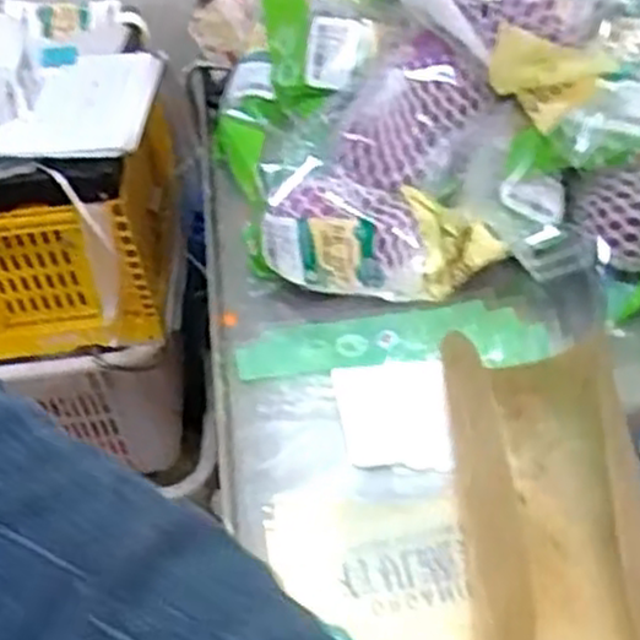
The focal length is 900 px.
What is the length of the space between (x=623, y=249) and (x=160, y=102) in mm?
751

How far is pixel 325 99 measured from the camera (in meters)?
0.836

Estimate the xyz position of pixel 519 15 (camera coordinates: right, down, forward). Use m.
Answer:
(0.159, -0.243, 0.729)

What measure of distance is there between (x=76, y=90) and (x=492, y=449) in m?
0.805

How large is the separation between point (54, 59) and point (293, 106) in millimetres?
449

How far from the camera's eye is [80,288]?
112.8 centimetres

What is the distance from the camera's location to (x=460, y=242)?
73.4 cm

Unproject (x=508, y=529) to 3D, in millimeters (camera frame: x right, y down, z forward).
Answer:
(105, 116, 500)

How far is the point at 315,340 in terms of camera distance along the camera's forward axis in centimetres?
73.6

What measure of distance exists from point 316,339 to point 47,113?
598mm

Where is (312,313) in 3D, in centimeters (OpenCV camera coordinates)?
(-0.7, -0.6, 78.2)

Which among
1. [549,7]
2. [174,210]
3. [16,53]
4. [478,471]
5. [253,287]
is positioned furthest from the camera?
[174,210]

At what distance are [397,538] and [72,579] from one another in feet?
1.242

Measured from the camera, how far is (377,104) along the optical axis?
75.9 cm

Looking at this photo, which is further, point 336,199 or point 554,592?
point 336,199

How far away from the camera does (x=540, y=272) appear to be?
706 mm

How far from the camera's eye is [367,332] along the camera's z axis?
74.2 cm

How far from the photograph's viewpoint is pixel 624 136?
705 millimetres

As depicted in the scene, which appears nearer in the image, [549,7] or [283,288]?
[549,7]

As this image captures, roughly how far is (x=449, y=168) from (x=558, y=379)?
0.214 m

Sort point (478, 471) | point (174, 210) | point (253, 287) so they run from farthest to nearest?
1. point (174, 210)
2. point (253, 287)
3. point (478, 471)

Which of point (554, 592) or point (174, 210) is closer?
point (554, 592)

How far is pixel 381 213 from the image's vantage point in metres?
0.746
